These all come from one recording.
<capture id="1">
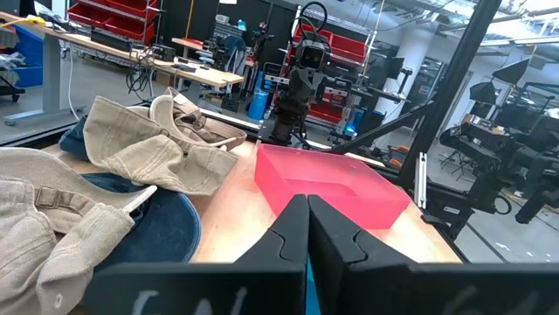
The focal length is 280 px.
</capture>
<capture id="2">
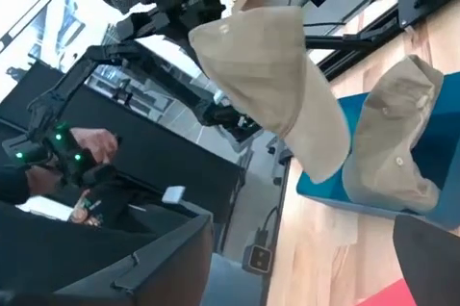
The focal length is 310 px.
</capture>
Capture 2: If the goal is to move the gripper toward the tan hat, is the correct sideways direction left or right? right
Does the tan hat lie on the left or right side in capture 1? left
